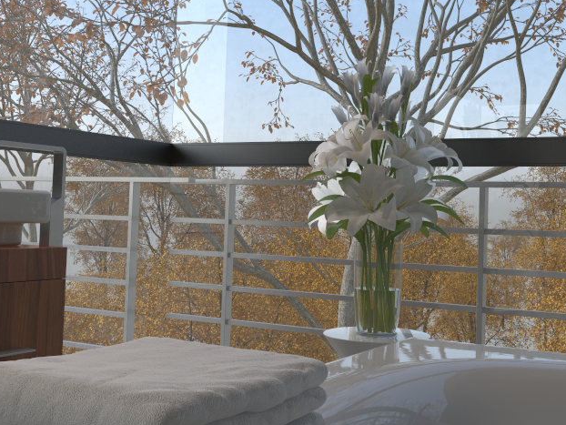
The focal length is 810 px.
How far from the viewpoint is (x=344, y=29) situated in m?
13.6

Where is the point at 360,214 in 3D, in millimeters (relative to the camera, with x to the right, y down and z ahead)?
(209, 5, 2152)

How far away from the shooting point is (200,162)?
10.6ft

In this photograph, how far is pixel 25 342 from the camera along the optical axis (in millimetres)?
2107

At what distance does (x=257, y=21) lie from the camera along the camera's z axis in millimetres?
5713

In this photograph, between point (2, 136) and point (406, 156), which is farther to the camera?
point (2, 136)

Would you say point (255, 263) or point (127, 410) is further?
point (255, 263)

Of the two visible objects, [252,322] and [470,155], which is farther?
[252,322]

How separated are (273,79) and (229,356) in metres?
19.6

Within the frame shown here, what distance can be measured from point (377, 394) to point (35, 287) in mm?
1007

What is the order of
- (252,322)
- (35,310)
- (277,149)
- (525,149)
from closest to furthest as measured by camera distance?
1. (35,310)
2. (525,149)
3. (277,149)
4. (252,322)

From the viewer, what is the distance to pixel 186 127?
600 centimetres

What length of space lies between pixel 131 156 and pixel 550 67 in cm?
252

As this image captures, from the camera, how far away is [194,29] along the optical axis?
19.4 feet

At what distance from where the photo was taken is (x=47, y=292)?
216 centimetres

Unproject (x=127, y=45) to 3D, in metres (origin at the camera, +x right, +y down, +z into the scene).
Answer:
(-2.86, -3.09, 15.14)

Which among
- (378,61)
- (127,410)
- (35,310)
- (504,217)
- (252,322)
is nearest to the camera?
(127,410)

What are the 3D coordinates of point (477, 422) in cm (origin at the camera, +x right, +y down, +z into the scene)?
(40, 43, 166)

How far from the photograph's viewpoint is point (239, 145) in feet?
10.2

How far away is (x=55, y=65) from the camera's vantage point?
207 inches

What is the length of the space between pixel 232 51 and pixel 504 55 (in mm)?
2075

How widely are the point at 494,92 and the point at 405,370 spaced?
3.16 meters

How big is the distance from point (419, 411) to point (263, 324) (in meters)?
5.95
